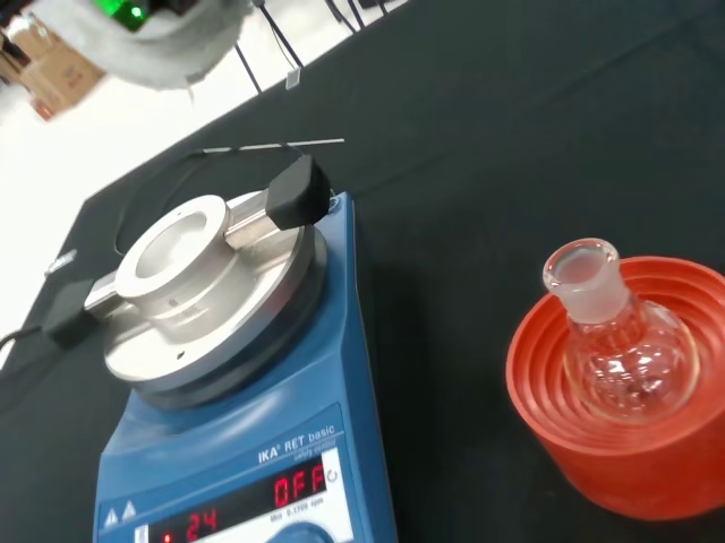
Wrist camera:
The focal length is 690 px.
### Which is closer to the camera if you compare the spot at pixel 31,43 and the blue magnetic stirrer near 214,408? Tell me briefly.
The blue magnetic stirrer near 214,408 is nearer.

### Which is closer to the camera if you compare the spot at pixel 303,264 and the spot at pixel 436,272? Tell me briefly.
The spot at pixel 303,264 is nearer.

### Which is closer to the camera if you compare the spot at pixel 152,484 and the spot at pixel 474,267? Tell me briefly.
The spot at pixel 152,484 is nearer.

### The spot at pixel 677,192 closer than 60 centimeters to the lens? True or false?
true

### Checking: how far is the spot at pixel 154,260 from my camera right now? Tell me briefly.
It's roughly 39.9 centimeters from the lens.

